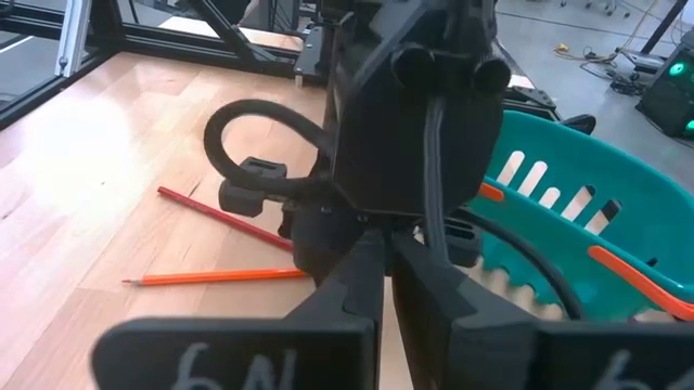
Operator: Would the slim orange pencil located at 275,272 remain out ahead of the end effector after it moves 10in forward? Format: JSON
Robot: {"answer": false}
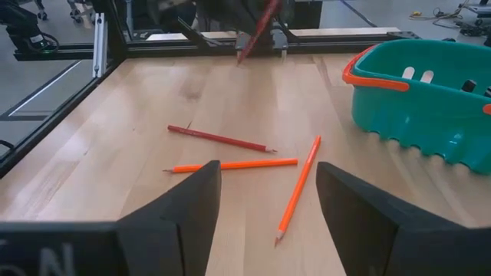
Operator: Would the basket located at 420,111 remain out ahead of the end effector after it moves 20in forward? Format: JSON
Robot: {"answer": false}
